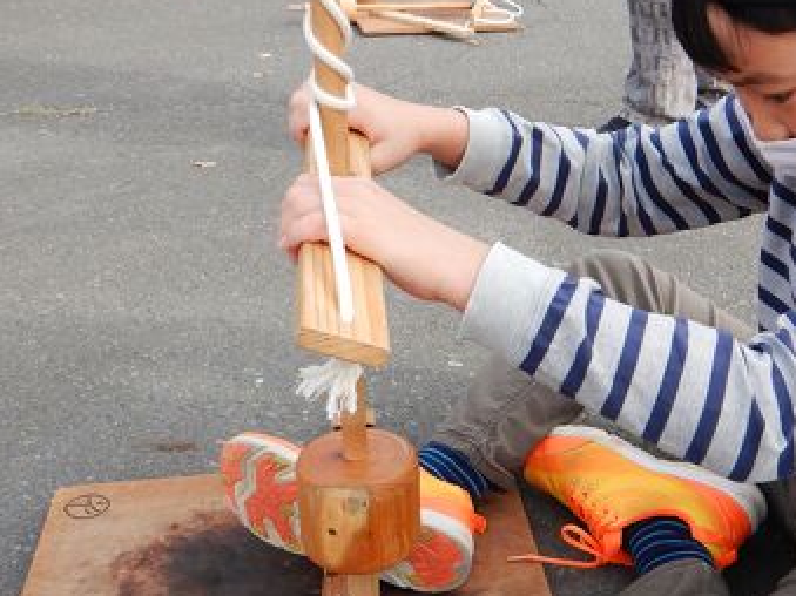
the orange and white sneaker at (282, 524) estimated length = 9 inches
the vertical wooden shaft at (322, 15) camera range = 43 inches
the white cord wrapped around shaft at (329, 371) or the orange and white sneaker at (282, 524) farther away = the orange and white sneaker
